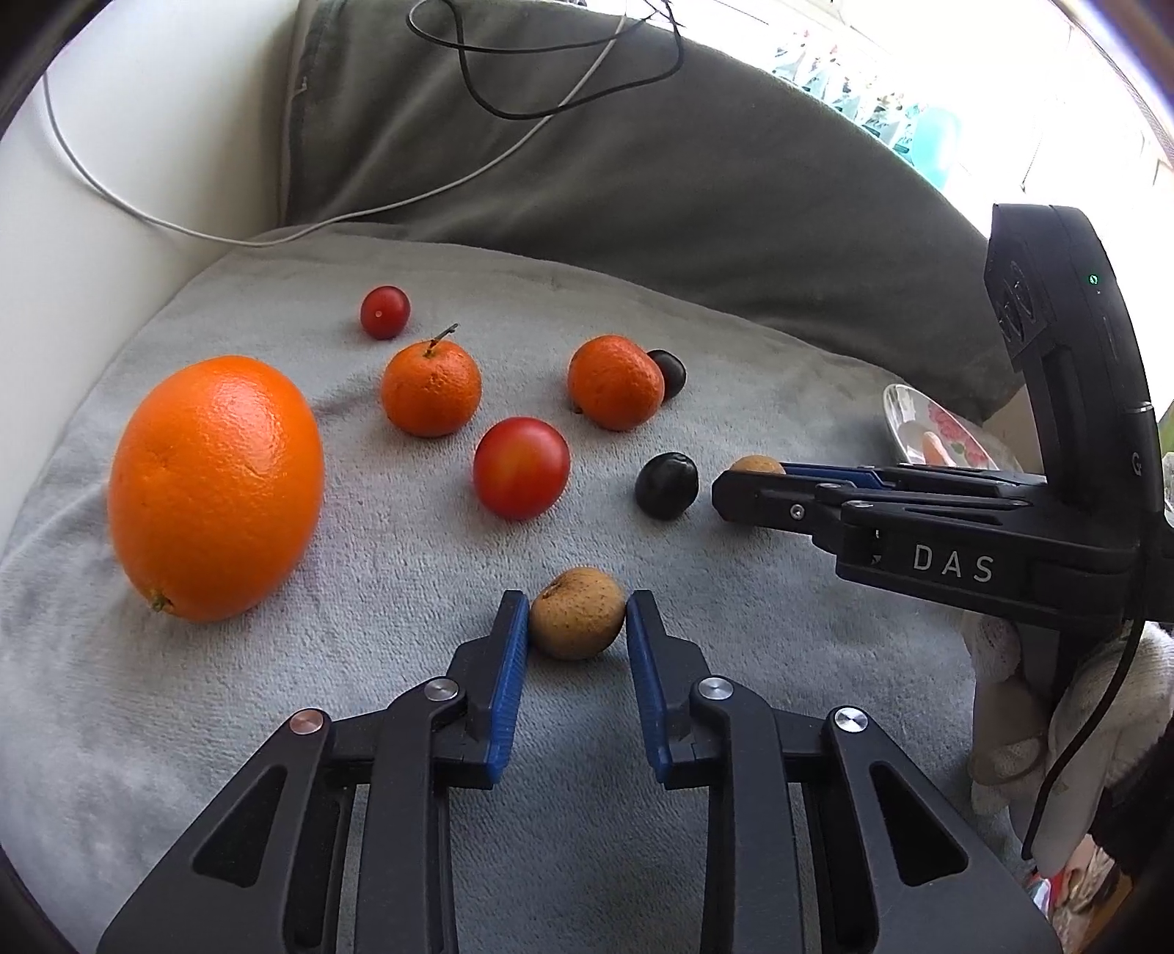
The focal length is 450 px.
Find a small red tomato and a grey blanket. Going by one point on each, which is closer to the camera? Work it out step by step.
Small red tomato: at (523, 459), depth ~ 13.8 cm
Grey blanket: at (715, 187), depth ~ 26.2 cm
Comparison: 13.8 < 26.2
Closer to the camera: small red tomato
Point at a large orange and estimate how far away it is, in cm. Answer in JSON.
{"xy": [213, 501], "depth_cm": 7.4}
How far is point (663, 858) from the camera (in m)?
0.09
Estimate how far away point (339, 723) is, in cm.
7.0
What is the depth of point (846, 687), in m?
0.13
